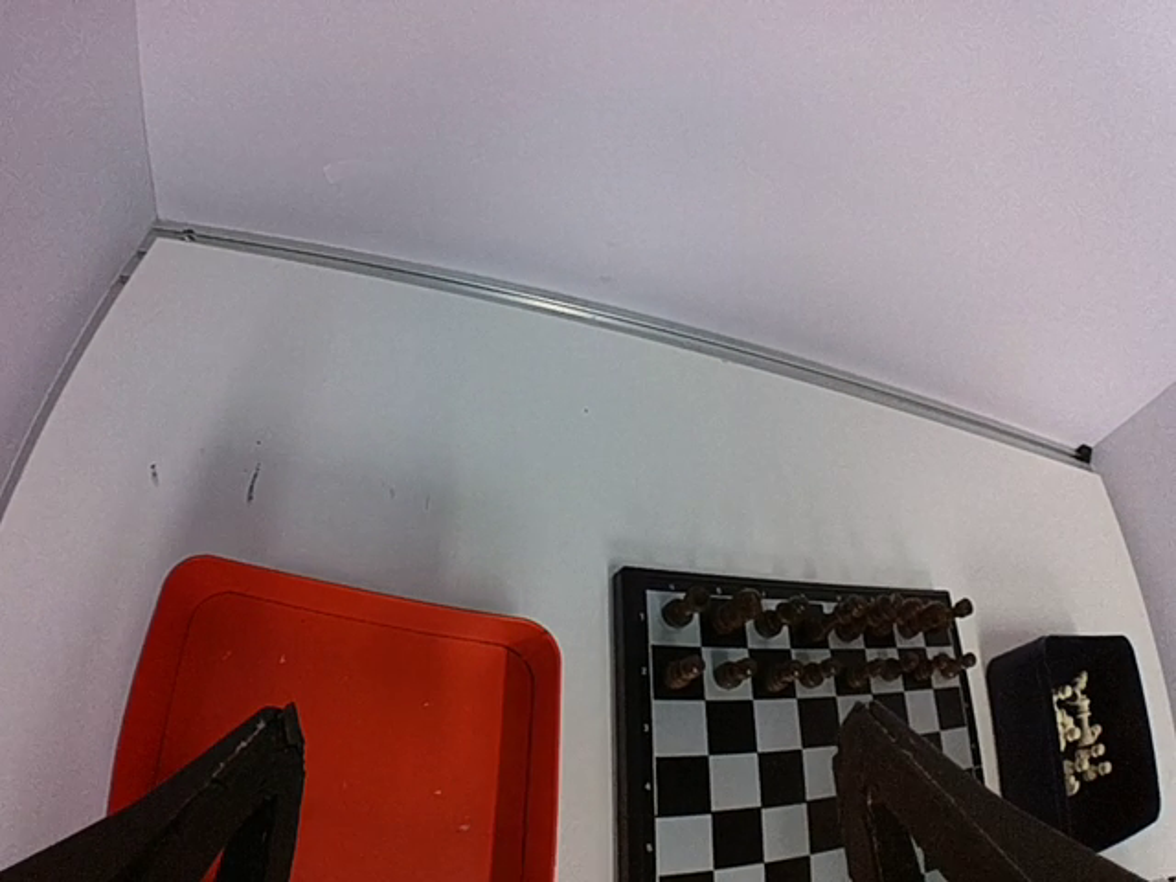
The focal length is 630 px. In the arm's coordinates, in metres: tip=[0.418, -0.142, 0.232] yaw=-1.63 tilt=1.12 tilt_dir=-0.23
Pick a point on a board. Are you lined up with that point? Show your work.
Board: pixel (724, 770)
Going straight down, the gripper lands at: (416, 801)
Gap right in the image ≈ 0.160 m
Gap up in the image ≈ 0.020 m
Image right, in the arm's axes = (cos(yaw), sin(yaw)) = (cos(-1.63), sin(-1.63)) = (-0.059, -0.998)
Image up, in the arm's axes = (-sin(yaw), cos(yaw)) = (0.998, -0.059)
Move = gap right × image right + gap up × image up = 0.160 × (-0.059, -0.998) + 0.020 × (0.998, -0.059) = (0.011, -0.161) m
Target = tip + move = (0.418, -0.142) + (0.011, -0.161) = (0.429, -0.303) m
Length of the move = √(0.011² + (-0.161)²) = 0.161 m
Lined up (within 0.02 m)? 0.161 ≥ 0.02, so no
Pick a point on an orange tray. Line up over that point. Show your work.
Orange tray: pixel (427, 702)
Going straight down, the gripper lands at: (416, 801)
Gap right in the image ≈ 0.001 m
Gap up in the image ≈ 0.051 m
Image right, in the arm's axes = (cos(yaw), sin(yaw)) = (cos(-1.63), sin(-1.63)) = (-0.059, -0.998)
Image up, in the arm's axes = (-sin(yaw), cos(yaw)) = (0.998, -0.059)
Move = gap right × image right + gap up × image up = 0.001 × (-0.059, -0.998) + 0.051 × (0.998, -0.059) = (0.051, -0.004) m
Target = tip + move = (0.418, -0.142) + (0.051, -0.004) = (0.469, -0.146) m
Length of the move = √(0.051² + (-0.004)²) = 0.051 m
Lined up before moving (within 0.02 m)? 0.051 ≥ 0.02, so no
